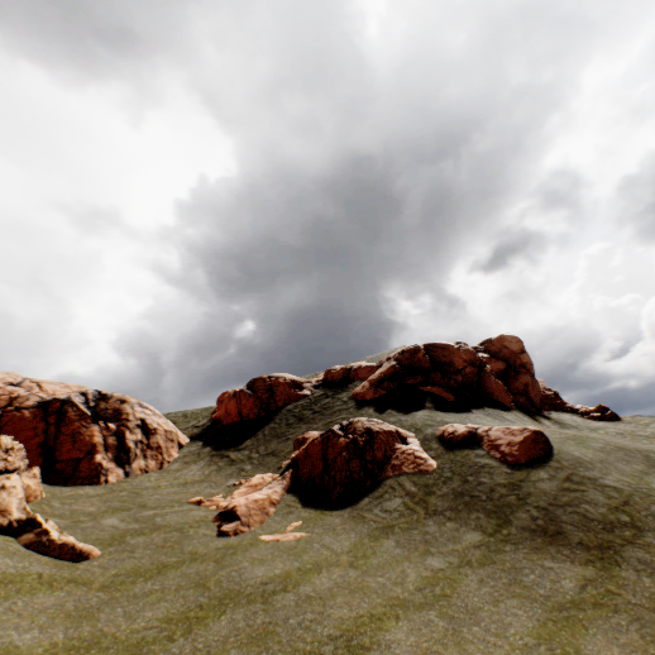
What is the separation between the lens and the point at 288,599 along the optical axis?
10213 mm

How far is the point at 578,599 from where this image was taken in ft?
30.7

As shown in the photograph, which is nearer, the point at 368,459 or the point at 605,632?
the point at 605,632

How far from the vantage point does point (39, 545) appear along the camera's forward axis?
12.6 metres

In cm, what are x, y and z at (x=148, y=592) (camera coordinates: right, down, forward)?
(-481, 727, 1084)

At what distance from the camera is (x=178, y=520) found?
16.3m

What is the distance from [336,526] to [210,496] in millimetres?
7940

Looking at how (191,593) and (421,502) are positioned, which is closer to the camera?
(191,593)

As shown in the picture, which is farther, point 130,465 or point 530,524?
point 130,465

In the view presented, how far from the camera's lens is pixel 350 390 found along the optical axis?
29040 millimetres

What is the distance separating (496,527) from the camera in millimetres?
13016

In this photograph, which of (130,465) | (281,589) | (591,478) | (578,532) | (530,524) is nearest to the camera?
(281,589)

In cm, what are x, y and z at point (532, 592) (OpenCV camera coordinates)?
(550, 714, 989)

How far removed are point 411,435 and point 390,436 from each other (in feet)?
4.64

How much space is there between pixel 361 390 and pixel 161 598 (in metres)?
18.5

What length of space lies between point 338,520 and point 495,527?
19.0 ft

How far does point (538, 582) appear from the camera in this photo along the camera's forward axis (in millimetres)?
10255

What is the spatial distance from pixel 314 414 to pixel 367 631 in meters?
18.8

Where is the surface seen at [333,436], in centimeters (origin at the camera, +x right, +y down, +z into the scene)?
(36, 567, 2003)

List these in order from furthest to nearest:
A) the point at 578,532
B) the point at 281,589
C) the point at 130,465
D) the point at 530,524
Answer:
1. the point at 130,465
2. the point at 530,524
3. the point at 578,532
4. the point at 281,589

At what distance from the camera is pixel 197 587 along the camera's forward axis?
11079 millimetres

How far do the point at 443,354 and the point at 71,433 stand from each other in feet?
77.5

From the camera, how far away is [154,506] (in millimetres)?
18020
